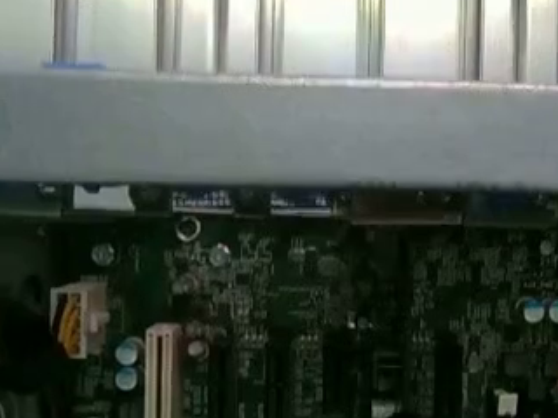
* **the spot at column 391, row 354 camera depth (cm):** 24.7
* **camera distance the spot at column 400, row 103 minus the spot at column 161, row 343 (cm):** -14.4
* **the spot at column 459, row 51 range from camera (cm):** 26.7
